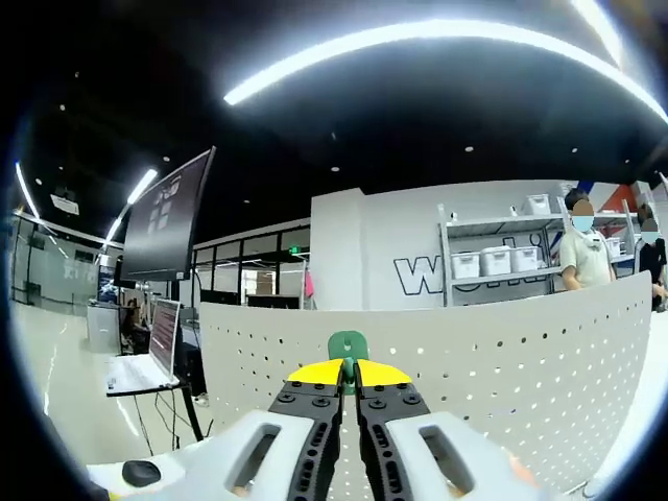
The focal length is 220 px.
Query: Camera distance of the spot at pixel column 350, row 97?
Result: 1.54 meters.
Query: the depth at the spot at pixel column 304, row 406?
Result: 0.06 meters.
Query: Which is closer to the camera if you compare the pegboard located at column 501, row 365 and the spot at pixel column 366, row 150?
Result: The pegboard located at column 501, row 365.
